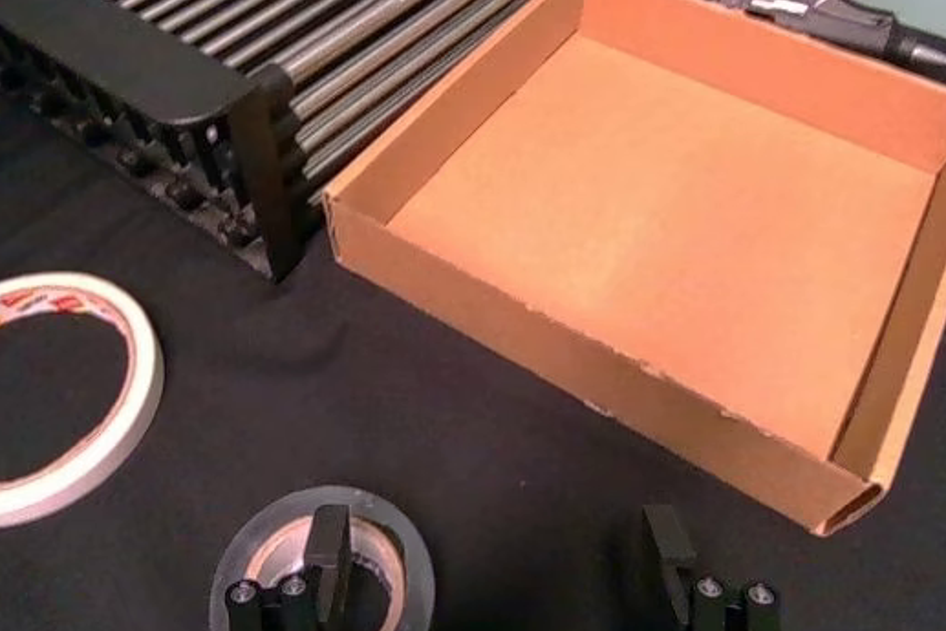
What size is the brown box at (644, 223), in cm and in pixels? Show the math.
Physical size: about 20.2 cm
Opposite edges: (389, 129), (940, 332)
Apparent size = sqrt((940 - 389)^2 + (332 - 129)^2) = 587 px
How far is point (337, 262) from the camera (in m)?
0.286
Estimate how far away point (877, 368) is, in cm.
25.2
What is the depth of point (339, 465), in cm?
23.6
